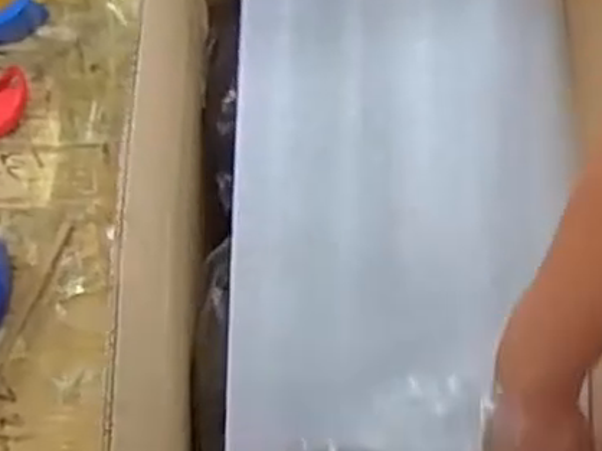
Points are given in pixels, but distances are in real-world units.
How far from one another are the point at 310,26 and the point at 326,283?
0.207m

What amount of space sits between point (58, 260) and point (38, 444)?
12.3 centimetres

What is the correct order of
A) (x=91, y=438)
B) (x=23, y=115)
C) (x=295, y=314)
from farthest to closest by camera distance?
(x=295, y=314) > (x=23, y=115) > (x=91, y=438)

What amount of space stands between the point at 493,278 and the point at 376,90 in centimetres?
17.9

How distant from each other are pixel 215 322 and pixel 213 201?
125 millimetres

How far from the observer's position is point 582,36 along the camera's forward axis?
0.760 meters

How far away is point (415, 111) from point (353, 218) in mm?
101

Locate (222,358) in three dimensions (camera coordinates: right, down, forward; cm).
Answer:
(-6.2, 10.4, 75.2)

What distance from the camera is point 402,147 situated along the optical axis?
30.51 inches

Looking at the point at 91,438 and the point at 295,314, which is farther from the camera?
the point at 295,314

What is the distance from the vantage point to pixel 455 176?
2.535ft

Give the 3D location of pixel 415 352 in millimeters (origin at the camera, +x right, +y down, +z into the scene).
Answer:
(91, 101, 760)

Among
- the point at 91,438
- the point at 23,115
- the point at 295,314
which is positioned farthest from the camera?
the point at 295,314

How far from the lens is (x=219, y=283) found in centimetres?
76.2

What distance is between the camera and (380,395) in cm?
75.1

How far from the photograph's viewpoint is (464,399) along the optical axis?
622 mm

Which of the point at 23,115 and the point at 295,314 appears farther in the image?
the point at 295,314

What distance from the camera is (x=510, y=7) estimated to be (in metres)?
0.741

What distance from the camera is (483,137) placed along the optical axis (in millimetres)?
767

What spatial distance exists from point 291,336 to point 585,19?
1.131 feet

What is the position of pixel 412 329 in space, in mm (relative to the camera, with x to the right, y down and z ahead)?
(90, 83, 764)

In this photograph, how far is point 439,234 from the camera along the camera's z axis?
0.773 metres

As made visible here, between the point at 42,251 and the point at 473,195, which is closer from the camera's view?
the point at 42,251
